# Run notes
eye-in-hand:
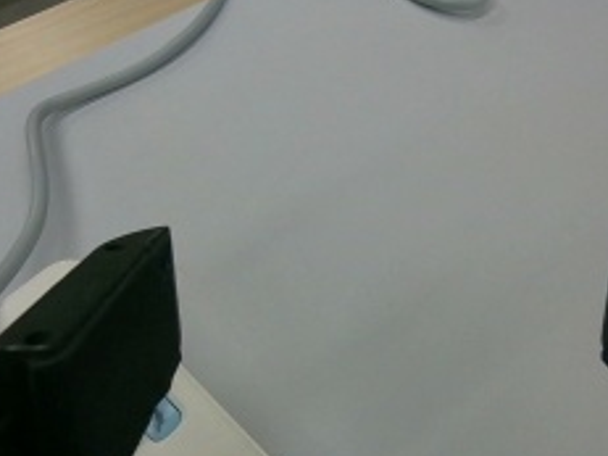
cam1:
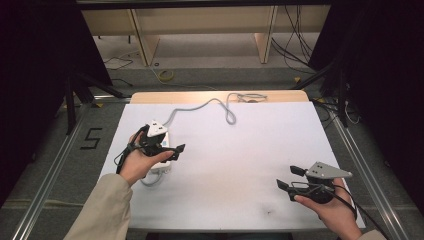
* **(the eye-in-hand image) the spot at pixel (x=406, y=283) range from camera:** 0.230 m
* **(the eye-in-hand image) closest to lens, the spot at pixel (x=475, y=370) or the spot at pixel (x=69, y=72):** the spot at pixel (x=475, y=370)
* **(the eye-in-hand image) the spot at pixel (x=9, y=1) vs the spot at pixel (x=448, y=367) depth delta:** 1.429 m
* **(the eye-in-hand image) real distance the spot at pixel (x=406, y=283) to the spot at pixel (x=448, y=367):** 0.038 m
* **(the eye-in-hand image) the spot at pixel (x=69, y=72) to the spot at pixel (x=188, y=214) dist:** 0.130 m
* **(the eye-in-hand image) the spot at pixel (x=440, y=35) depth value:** 0.326 m
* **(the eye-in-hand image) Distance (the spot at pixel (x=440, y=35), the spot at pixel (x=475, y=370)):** 0.205 m
